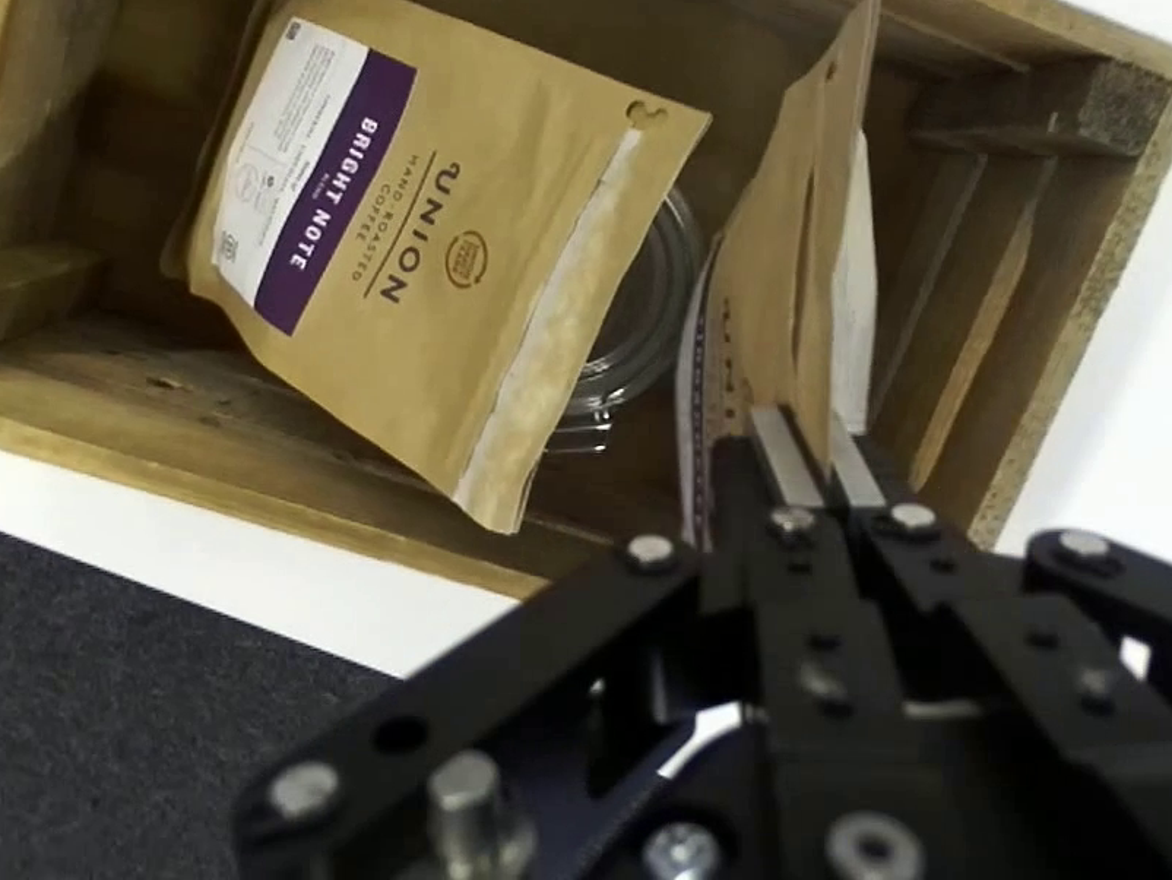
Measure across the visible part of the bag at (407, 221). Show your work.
Physical size ~ 12.6 cm
Edges: (321, 406), (496, 34)
Size in pixels = sqrt((496 - 321)**2 + (406 - 34)**2) = 411 px
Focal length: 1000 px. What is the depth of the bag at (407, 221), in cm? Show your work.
Depth = focal length * physical size / size in pixels = 1000 * 12.6 / 411 = 30.7 cm
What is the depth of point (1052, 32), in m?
0.284
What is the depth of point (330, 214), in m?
0.323
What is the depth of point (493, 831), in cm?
8.6
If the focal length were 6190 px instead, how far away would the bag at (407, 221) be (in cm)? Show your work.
Depth = focal length * physical size / size in pixels = 6190 * 12.6 / 411 = 189.8 cm
